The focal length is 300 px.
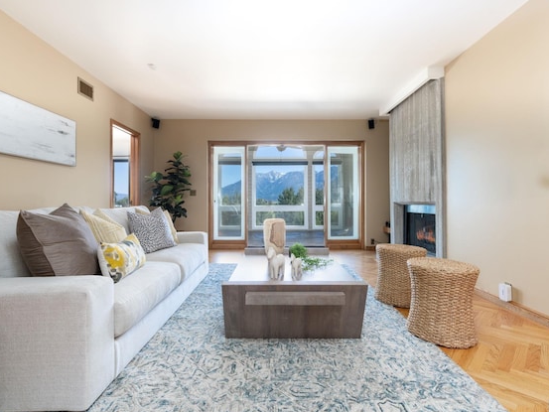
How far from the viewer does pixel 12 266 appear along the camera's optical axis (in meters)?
1.72

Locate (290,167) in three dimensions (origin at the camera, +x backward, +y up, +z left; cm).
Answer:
(-713, 92, -40)

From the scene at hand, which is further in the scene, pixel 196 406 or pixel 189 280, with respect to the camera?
pixel 189 280

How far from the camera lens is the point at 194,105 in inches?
194

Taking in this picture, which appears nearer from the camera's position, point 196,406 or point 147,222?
point 196,406

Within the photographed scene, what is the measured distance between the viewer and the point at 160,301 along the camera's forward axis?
2.14m

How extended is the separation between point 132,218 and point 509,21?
12.6 ft

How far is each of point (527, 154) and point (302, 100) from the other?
307 centimetres

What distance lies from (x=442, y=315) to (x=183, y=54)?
3.34 metres

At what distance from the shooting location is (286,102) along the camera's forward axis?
184 inches

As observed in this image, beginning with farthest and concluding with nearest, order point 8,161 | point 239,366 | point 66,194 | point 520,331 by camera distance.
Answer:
point 66,194, point 8,161, point 520,331, point 239,366

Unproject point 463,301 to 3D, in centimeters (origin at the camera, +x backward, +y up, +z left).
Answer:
(-186, -61, -121)

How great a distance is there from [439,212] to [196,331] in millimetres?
2858

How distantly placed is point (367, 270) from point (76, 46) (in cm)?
415

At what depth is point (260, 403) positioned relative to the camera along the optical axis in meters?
1.37

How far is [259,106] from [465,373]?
4374mm

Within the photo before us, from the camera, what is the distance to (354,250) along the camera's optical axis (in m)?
5.63

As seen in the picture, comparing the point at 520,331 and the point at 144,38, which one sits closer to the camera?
the point at 520,331

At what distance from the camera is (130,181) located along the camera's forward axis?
17.1 feet

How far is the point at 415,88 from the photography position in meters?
3.74

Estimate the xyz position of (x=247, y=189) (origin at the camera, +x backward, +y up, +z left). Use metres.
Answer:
(-5.96, 0.33, 0.51)

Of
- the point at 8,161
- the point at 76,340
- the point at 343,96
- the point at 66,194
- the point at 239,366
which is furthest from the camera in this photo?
the point at 343,96

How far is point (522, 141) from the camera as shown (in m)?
2.28
